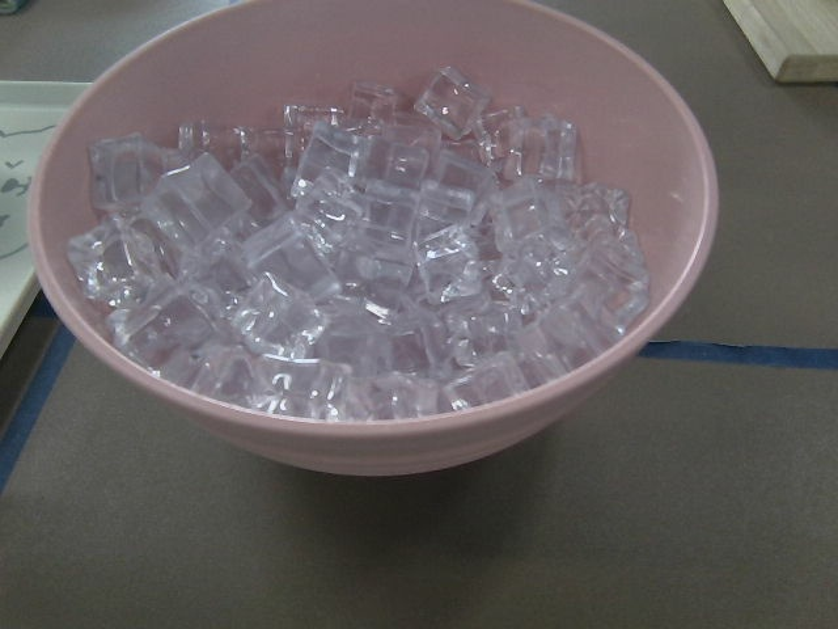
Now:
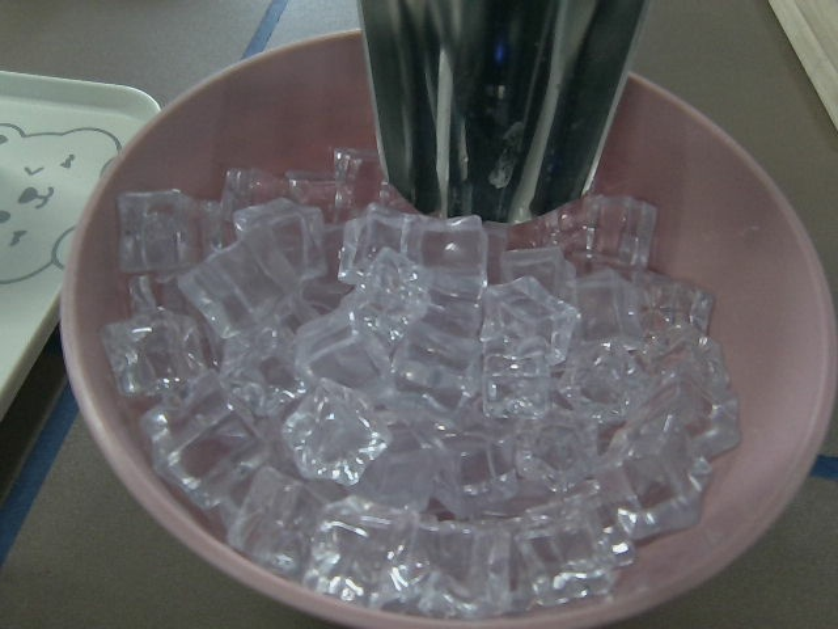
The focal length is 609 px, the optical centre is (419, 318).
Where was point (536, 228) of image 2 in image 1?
[471, 153]
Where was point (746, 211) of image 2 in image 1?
[648, 111]
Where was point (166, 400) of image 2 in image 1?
[128, 304]
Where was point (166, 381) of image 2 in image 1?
[129, 289]
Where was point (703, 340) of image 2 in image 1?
[622, 231]
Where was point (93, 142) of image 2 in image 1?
hidden
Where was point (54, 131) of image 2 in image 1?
[31, 129]
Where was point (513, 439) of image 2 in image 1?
[447, 325]
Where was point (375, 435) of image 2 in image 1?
[321, 325]
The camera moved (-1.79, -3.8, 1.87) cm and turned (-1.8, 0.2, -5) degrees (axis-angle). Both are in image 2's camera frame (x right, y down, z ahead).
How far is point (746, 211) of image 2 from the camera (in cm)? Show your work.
Same point in image 1: (648, 111)
Lens distortion: small
Without the rotation = (648, 111) rotated by (1.8, -0.2, 5) degrees = (666, 111)
Shift in y = 111 - 211 = -100 px
Pixels from centre = 111 - 318 = -207 px
Depth = (focal length * move down - pixels from centre * move ahead) / shift = (609 * (-3.8) - (-207) * 1.87) / (-100) = (-2314.2 - (-387.09)) / (-100) = -1927.11 / (-100) = 19.3 cm
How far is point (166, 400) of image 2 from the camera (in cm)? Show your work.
Same point in image 1: (128, 304)
Lens distortion: small
Without the rotation = (128, 304) rotated by (1.8, -0.2, 5) degrees = (128, 259)
Shift in y = 259 - 400 = -141 px
Pixels from centre = 259 - 318 = -59 px
Depth = (focal length * move down - pixels from centre * move ahead) / shift = (609 * (-3.8) - (-59) * 1.87) / (-141) = (-2314.2 - (-110.33)) / (-141) = -2203.87 / (-141) = 15.6 cm
